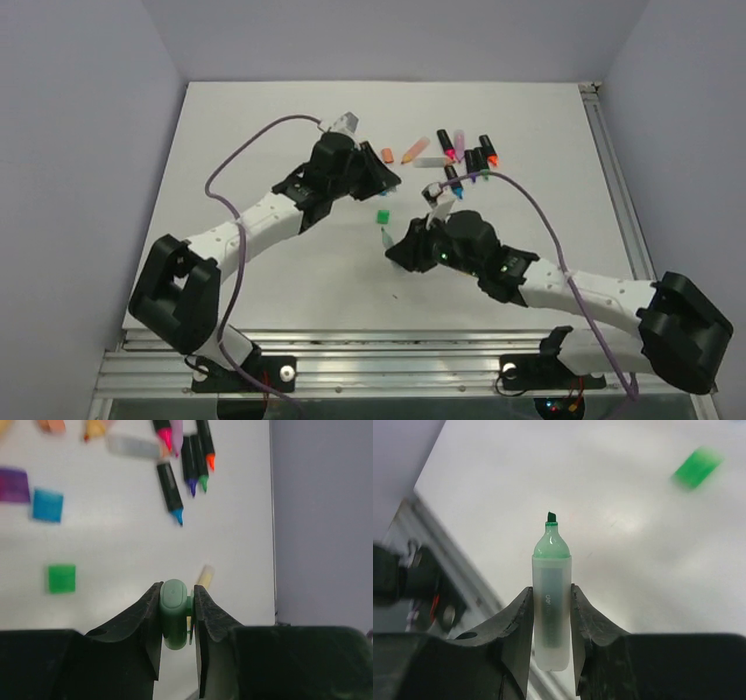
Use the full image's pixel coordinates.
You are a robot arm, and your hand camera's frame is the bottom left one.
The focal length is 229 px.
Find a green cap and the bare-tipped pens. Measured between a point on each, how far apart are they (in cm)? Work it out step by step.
Green cap: at (174, 595), depth ~ 12.3 cm
Bare-tipped pens: at (174, 493), depth ~ 33.5 cm
Gap in the image plane ~ 12.0 cm
Depth gap = 33.5 - 12.3 = 21.2 cm
Total distance = sqrt(gap in the image plane**2 + depth gap**2) = sqrt(12.0**2 + 21.2**2) = 24.4 cm
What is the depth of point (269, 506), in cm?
59.3
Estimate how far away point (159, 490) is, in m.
0.331
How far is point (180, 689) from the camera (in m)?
0.393
